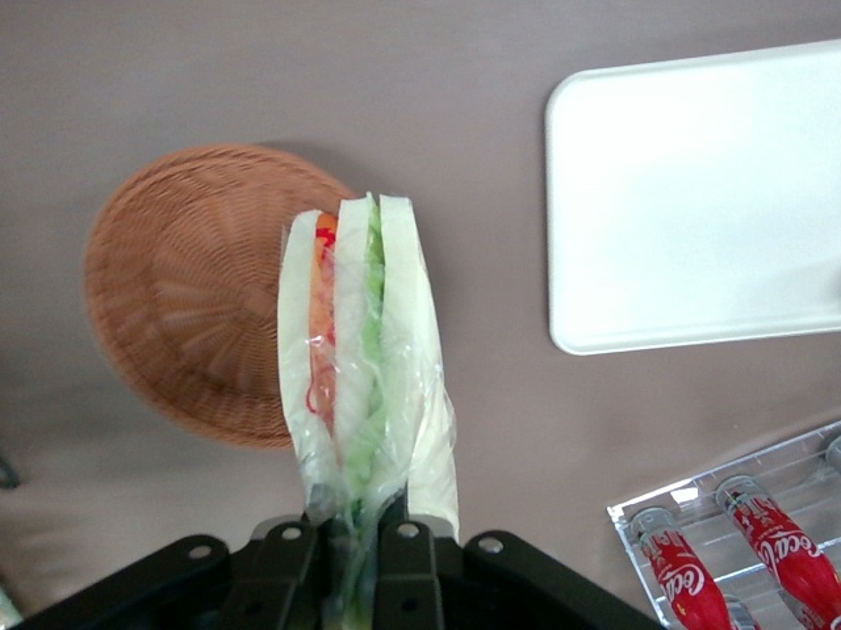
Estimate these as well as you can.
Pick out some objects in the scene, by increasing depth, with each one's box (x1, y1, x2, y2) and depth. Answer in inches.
1. white tray: [547, 41, 841, 354], 18.5 in
2. brown wicker basket: [85, 144, 353, 448], 19.1 in
3. red coca-cola bottle: [716, 475, 841, 629], 19.2 in
4. red coca-cola bottle: [631, 508, 737, 630], 20.1 in
5. clear plastic bin: [608, 421, 841, 630], 23.4 in

